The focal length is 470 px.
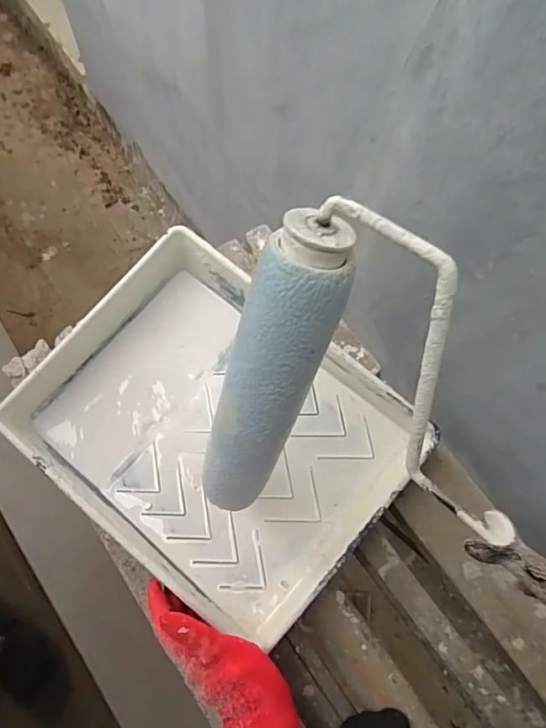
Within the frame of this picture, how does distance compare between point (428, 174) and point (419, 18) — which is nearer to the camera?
point (419, 18)

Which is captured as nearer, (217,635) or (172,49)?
(217,635)

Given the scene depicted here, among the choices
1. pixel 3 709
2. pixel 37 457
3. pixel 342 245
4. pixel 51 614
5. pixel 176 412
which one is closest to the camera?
pixel 342 245

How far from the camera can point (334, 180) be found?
908 mm

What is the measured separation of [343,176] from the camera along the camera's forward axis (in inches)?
34.58

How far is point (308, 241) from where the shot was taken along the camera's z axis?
0.798 ft

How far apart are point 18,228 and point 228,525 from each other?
1757 mm

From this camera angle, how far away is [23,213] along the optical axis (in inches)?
71.84

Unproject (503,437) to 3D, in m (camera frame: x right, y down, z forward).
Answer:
(0.404, 0.145, 0.862)

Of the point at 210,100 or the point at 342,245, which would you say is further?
the point at 210,100

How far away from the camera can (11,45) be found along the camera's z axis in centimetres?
210.4

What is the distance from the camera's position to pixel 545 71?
1.705 feet

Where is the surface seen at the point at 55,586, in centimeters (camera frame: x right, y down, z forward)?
(-44.9, 46.1, 86.0)

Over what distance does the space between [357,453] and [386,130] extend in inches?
18.97

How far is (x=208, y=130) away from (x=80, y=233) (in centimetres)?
79.3

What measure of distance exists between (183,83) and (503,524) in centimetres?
124.2

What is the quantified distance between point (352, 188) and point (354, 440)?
519mm

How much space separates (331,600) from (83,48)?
191.0 centimetres

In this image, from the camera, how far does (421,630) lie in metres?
0.47

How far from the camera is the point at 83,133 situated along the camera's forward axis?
197.3 cm

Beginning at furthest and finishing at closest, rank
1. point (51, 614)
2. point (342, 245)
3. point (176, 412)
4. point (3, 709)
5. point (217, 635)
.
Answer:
1. point (51, 614)
2. point (3, 709)
3. point (176, 412)
4. point (217, 635)
5. point (342, 245)

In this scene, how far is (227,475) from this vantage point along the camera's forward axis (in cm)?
34.6

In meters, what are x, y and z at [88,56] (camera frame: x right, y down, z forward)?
(-0.622, -0.976, 1.712)
